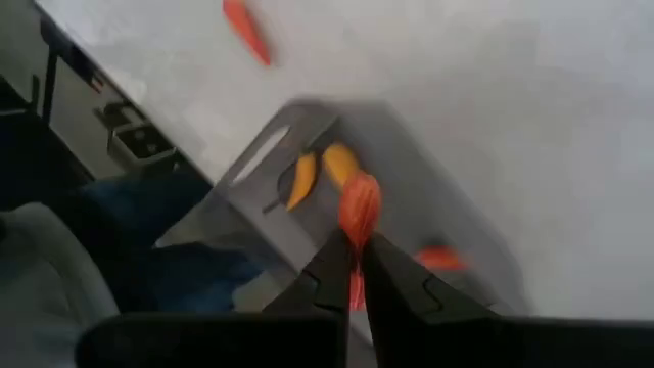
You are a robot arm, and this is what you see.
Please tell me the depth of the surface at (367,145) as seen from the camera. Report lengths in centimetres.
approx. 24.0 cm
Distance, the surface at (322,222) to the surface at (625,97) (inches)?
approx. 8.2 in
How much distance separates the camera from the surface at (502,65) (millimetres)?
approx. 188 mm
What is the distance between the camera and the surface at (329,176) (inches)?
approx. 10.2 in
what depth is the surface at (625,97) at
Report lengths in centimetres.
approx. 16.9 cm
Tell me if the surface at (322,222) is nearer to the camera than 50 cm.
yep
